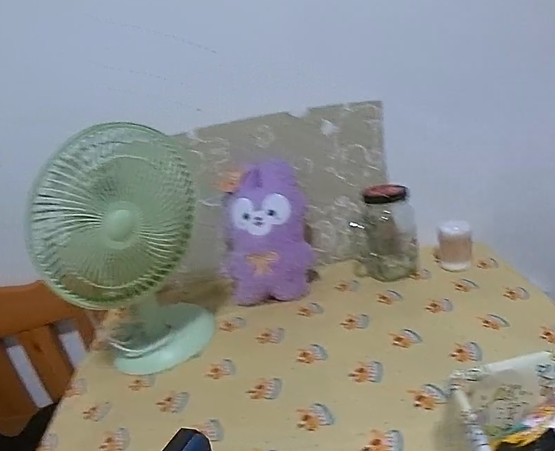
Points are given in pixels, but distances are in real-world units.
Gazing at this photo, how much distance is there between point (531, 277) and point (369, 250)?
415 millimetres

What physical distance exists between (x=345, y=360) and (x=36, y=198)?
0.408 metres

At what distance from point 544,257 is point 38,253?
2.981ft

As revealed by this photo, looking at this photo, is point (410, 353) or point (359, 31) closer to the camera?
point (410, 353)

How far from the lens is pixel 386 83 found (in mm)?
699

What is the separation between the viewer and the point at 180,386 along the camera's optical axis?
0.510m

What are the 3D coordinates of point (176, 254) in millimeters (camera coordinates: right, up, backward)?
(-128, -32, -536)

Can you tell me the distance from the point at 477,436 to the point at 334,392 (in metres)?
0.237

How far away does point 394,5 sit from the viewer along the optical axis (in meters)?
0.660

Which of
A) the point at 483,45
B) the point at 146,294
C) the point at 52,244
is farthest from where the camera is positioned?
the point at 483,45

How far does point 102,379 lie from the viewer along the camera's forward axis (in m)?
0.562

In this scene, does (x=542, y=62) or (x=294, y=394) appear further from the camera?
(x=542, y=62)

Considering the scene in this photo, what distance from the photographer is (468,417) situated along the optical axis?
0.750 ft

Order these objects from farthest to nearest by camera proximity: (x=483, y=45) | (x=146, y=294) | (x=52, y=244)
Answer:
(x=483, y=45) > (x=146, y=294) > (x=52, y=244)

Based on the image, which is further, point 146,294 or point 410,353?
point 146,294

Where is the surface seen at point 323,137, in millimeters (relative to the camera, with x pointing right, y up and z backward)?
(73, 151, -727)

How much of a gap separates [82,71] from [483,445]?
78.7cm

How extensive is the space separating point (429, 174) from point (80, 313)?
2.304 feet

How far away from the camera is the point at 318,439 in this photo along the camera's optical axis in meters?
0.371

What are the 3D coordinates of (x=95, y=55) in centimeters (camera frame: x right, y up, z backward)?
(-33.5, 30.7, -67.4)

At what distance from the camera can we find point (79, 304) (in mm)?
478

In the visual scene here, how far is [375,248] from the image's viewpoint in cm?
66.4

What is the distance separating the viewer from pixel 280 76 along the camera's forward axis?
0.696 metres
